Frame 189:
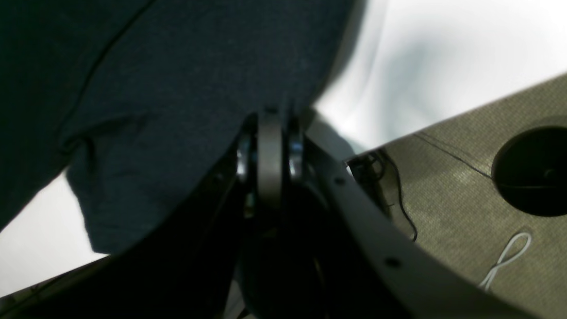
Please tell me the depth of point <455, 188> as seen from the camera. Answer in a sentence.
I'd estimate 76.0 cm.
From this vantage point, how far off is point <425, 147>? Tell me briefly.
76.2 cm, roughly.
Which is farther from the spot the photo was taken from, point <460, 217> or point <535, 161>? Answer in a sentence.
I'd go with point <460, 217>.
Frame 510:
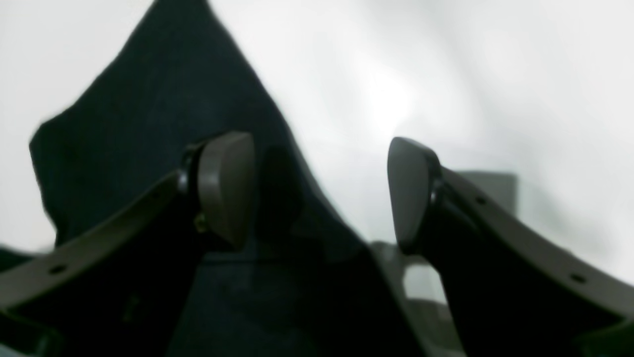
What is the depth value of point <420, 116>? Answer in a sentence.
I'd say 14.2 cm.
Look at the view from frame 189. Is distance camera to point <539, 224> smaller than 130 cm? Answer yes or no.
yes
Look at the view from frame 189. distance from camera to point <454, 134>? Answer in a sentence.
That's 72.8 cm.
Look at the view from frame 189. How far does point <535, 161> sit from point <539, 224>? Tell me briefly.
Roughly 17.1 cm in a straight line.
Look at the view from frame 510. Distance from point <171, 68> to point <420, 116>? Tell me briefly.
Best guess: 13.4 cm.
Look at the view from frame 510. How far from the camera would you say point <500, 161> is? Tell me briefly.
13.3 cm.
